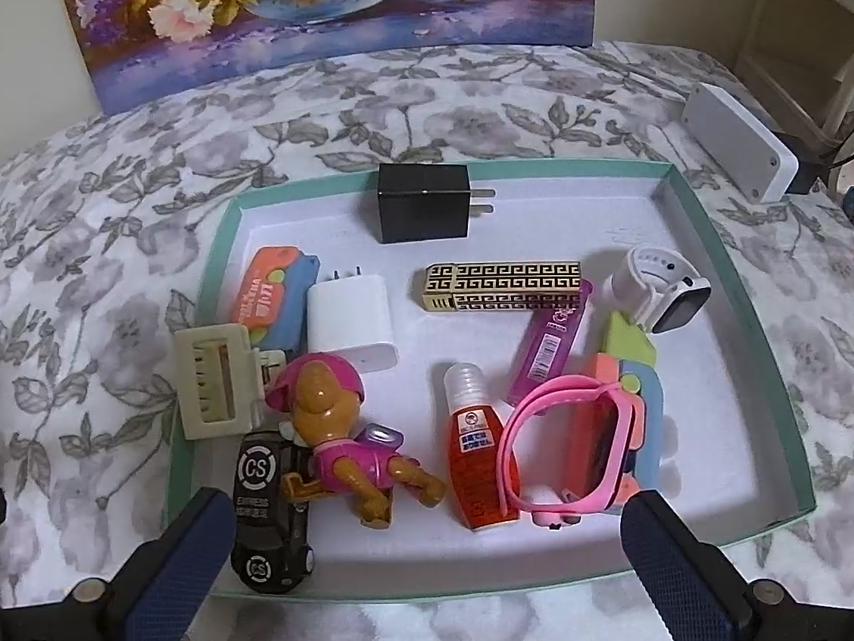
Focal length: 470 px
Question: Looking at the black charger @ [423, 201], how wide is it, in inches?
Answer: Roughly 2.1 inches.

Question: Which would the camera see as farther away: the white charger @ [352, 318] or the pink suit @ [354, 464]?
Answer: The white charger.

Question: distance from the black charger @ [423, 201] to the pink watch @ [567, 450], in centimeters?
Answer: Roughly 14.9 centimeters.

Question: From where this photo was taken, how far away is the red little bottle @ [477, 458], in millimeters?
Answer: Roughly 186 millimeters.

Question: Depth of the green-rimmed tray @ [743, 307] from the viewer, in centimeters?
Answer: Roughly 21.0 centimeters.

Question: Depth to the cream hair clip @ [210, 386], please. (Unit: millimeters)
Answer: Roughly 196 millimeters.

